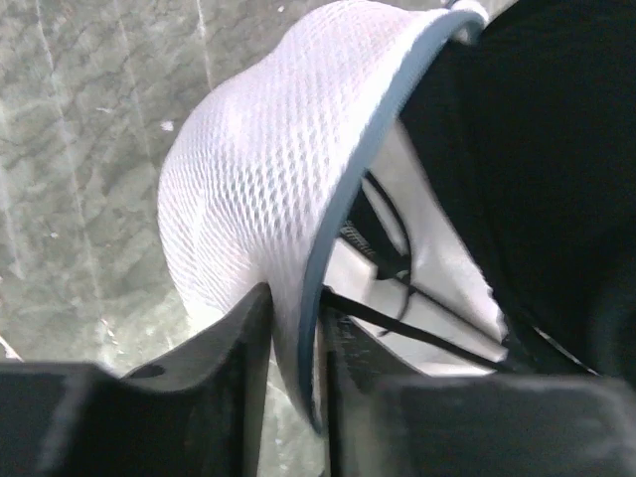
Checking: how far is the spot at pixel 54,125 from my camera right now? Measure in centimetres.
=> Estimated at 19.3 centimetres.
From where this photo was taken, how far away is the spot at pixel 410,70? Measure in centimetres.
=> 11.5 centimetres.
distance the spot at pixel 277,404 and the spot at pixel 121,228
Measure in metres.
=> ~0.134 metres
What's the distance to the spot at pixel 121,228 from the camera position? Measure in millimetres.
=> It's roughly 208 millimetres from the lens.
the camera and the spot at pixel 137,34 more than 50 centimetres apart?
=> No.
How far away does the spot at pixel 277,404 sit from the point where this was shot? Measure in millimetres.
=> It's 252 millimetres away.
